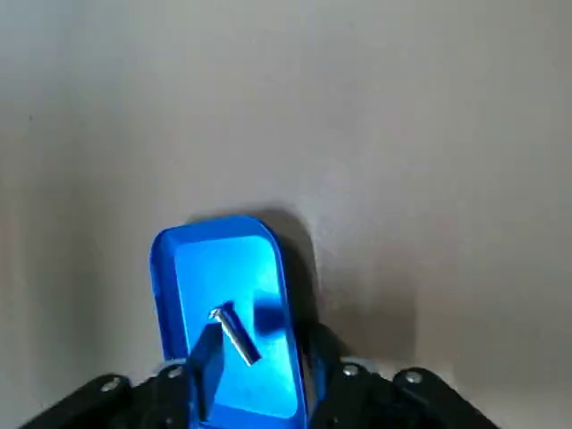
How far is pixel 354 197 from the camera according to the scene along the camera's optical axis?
0.140 m

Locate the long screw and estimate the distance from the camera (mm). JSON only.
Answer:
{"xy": [234, 336], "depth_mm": 165}

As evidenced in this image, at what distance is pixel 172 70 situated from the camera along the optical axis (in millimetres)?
189

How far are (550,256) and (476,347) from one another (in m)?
0.039

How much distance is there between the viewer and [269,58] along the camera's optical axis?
156mm

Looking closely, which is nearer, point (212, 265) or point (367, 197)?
point (367, 197)

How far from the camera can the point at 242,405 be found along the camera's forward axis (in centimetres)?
17.3

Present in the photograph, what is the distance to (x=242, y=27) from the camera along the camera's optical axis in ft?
0.532

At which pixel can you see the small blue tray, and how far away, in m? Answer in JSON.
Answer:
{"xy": [228, 305], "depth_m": 0.170}

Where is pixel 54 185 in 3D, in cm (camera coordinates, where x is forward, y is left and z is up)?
(26.6, 18.0, 2.4)

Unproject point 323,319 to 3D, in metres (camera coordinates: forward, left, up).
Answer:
(0.152, -0.016, -0.045)

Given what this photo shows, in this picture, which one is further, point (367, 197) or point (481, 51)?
point (367, 197)

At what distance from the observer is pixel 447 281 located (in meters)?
0.124

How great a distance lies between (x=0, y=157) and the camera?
313 millimetres

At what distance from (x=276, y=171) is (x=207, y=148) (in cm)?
4.4

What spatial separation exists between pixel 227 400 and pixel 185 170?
0.123 metres

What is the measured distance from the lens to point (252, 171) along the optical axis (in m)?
0.166

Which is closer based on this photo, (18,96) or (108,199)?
(108,199)

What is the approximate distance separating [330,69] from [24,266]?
0.318 meters
